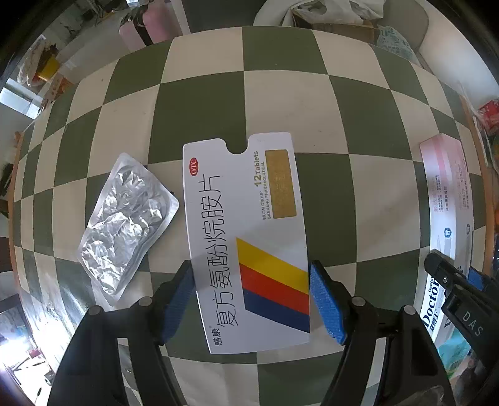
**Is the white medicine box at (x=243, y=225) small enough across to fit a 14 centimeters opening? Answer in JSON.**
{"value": true}

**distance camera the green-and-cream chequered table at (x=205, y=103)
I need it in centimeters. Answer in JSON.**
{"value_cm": 13.2}

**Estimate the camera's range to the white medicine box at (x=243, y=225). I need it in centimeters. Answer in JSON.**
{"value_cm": 12.7}

